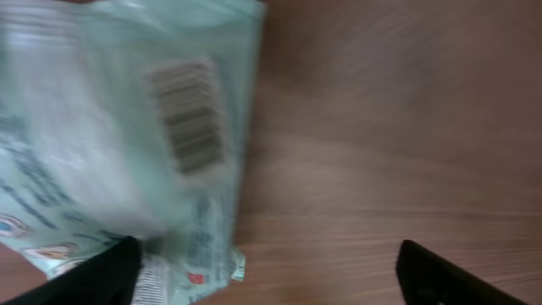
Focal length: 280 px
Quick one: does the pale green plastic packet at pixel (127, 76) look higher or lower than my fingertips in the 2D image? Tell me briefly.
The pale green plastic packet at pixel (127, 76) is higher in the 2D image.
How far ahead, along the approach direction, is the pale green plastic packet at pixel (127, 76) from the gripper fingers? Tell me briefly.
Looks like 0.3in.
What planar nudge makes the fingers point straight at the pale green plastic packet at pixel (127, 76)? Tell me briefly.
Shift 1.6in left and 2.3in up.
